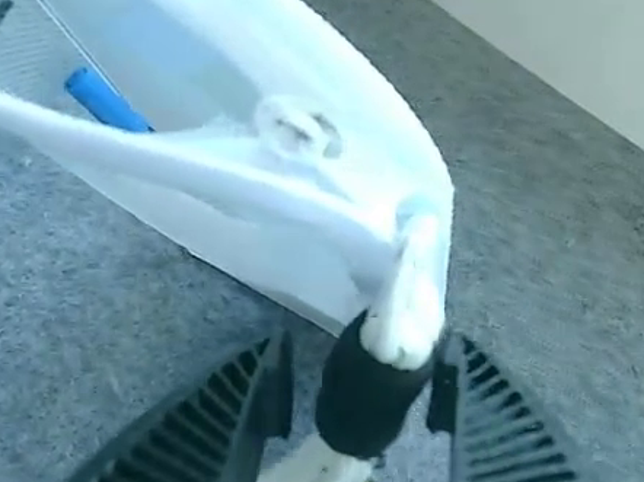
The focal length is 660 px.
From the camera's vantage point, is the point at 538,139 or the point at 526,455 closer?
the point at 526,455

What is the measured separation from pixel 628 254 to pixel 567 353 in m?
0.085

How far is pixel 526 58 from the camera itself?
0.450 metres

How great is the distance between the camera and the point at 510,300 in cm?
31.6

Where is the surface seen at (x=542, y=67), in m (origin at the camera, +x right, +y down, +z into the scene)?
(0.151, -0.118, 0.442)

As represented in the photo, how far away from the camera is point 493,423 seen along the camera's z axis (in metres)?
0.099

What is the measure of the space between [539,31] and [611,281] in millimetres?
188

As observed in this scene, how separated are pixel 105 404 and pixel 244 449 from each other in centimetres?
16.8

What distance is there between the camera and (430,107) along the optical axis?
1.341ft

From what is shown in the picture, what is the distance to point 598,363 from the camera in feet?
0.987

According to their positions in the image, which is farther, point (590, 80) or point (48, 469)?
point (590, 80)

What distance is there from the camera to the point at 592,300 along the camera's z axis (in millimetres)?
325

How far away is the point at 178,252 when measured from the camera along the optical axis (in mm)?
305

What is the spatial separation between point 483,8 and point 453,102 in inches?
3.62

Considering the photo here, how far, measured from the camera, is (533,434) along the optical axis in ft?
0.317

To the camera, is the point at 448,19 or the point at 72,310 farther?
the point at 448,19

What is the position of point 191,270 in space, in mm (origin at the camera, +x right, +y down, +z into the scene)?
(-59, 13, 299)

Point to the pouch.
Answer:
[220,152]
